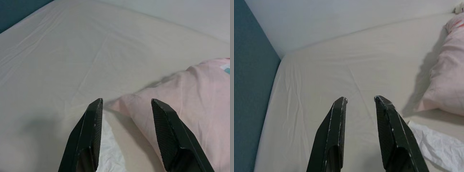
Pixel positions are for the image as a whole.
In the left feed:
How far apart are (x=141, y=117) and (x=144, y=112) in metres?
0.01

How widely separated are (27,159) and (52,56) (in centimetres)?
34.8

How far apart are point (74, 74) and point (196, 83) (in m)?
0.36

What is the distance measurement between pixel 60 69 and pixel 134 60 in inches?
10.63

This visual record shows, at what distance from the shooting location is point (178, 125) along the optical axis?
78 mm

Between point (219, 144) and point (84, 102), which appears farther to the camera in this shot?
point (84, 102)

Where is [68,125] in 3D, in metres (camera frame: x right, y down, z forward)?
(-0.119, 0.109, 0.379)

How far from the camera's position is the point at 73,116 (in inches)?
15.62

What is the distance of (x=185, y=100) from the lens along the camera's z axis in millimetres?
284

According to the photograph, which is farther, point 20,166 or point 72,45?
point 72,45

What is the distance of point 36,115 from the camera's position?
39.4cm

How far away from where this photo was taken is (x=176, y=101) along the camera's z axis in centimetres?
28.6

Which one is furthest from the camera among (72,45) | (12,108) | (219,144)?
(72,45)

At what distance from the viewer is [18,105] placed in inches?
16.20

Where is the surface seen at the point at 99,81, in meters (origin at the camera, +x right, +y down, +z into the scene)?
(-0.048, -0.008, 0.479)

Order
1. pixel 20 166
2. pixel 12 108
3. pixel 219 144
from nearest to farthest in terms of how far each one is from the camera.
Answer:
1. pixel 219 144
2. pixel 20 166
3. pixel 12 108

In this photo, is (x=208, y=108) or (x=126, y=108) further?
(x=126, y=108)

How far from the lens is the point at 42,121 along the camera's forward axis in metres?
0.39

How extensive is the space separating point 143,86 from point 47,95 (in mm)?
299

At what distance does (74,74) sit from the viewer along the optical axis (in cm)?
49.4

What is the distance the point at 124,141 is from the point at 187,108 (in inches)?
6.60

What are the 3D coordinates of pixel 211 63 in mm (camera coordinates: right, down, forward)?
(238, -51, 357)

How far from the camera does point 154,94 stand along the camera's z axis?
1.034 feet
